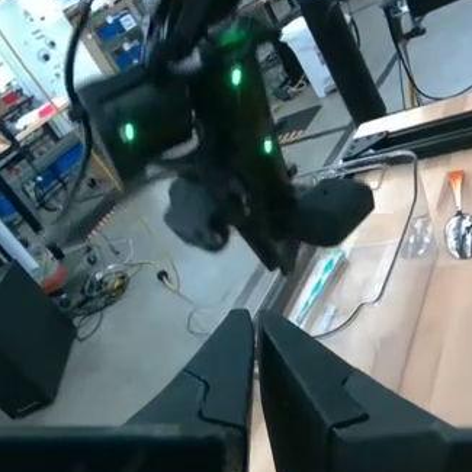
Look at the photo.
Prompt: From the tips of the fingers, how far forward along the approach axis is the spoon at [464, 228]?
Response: approximately 36.3 cm

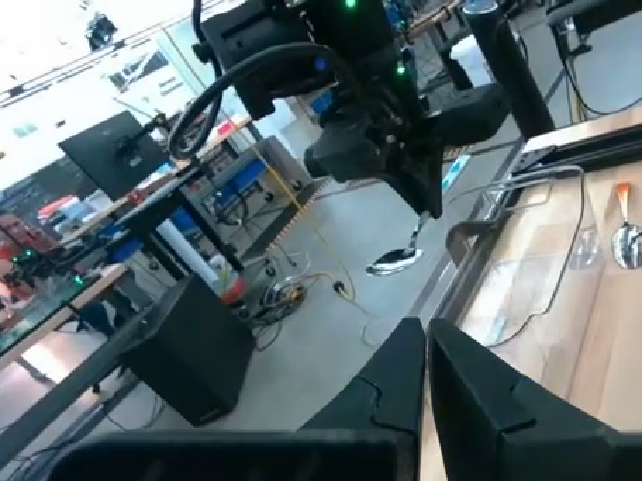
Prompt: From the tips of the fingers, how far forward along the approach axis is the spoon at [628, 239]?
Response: approximately 36.3 cm

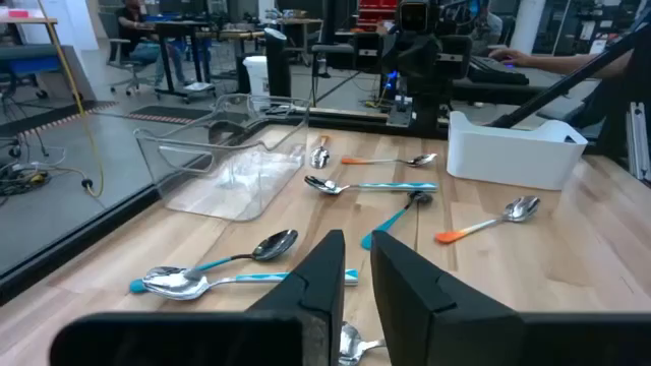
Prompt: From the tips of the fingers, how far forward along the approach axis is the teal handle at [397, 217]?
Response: approximately 29.6 cm

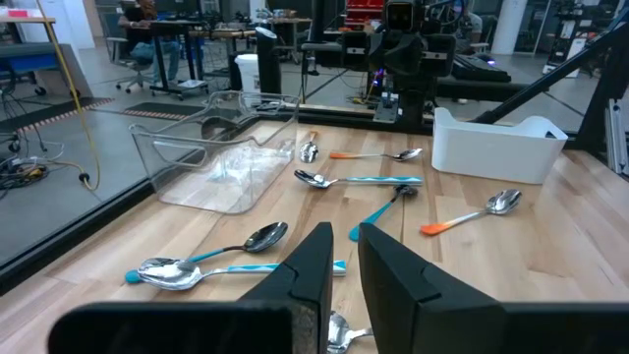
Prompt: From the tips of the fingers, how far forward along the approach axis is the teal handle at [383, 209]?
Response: approximately 29.5 cm

